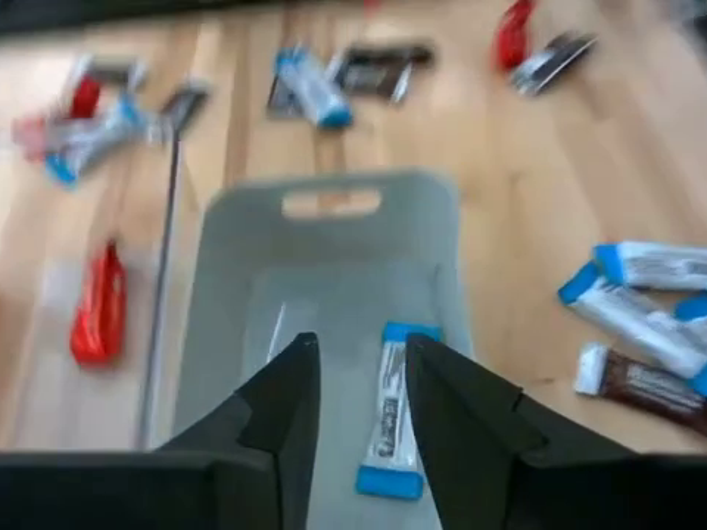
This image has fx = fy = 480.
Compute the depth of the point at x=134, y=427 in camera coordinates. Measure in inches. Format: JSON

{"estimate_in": 10.8}

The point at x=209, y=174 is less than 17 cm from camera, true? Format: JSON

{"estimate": false}

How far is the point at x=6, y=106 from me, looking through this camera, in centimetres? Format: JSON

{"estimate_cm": 44.5}

